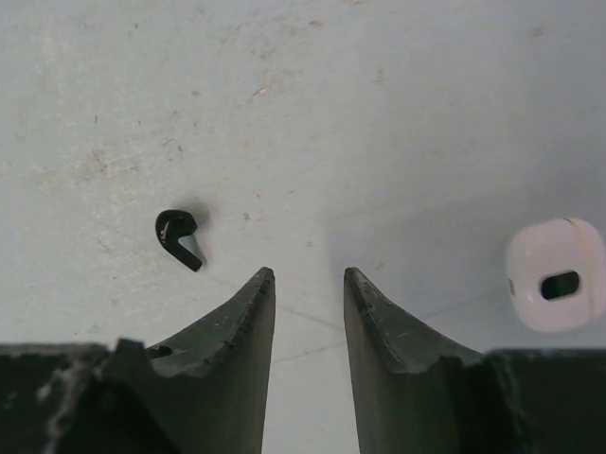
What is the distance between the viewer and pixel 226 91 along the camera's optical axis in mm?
186

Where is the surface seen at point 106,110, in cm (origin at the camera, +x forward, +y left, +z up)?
(18.5, 8.9, 5.3)

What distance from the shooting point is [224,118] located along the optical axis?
18.7 centimetres

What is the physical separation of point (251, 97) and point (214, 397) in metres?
0.149

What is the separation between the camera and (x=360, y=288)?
0.385 ft

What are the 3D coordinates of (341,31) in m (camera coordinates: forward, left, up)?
(0.184, -0.017, 0.089)

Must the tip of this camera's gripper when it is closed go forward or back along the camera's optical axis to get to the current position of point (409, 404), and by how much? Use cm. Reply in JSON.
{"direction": "back", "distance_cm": 9.5}

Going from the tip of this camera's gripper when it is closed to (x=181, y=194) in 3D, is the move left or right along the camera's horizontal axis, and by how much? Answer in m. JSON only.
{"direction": "left", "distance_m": 0.059}

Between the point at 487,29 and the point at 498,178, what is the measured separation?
69mm

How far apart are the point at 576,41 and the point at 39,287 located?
28.1 cm

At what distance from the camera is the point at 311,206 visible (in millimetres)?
195

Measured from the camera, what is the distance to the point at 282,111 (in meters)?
0.188

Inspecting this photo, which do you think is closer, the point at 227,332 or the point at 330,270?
the point at 227,332

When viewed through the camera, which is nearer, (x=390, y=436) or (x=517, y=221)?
(x=390, y=436)

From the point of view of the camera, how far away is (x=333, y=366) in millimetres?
208

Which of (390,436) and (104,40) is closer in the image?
(390,436)

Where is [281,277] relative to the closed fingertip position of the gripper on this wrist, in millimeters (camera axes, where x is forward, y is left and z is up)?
(51, 12, -7)

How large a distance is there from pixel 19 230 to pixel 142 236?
0.187 feet

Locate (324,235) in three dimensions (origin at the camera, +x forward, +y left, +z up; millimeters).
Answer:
(198, -10, -4)

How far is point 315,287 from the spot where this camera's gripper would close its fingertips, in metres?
0.054

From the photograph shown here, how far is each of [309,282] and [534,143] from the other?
12.9 centimetres

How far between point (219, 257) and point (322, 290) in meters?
0.053

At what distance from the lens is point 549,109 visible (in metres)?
0.193

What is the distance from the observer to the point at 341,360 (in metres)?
0.208

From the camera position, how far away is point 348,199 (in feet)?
0.642
